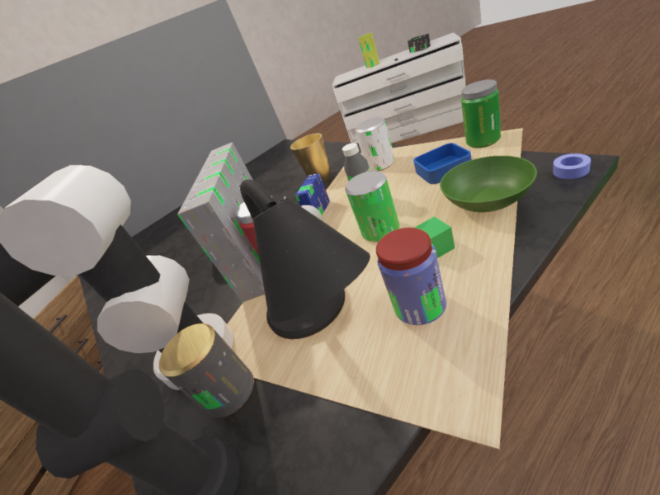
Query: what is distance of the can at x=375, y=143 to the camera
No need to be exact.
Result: 79 cm.
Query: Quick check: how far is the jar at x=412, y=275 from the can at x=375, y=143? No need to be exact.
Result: 49 cm.
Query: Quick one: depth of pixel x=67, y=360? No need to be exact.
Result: 25 cm.
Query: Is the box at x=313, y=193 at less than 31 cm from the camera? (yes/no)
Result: No.
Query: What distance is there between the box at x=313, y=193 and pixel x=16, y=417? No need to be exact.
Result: 117 cm.
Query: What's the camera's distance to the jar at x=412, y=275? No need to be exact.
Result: 38 cm.
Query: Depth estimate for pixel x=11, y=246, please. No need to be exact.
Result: 34 cm.
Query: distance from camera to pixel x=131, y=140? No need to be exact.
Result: 102 cm.
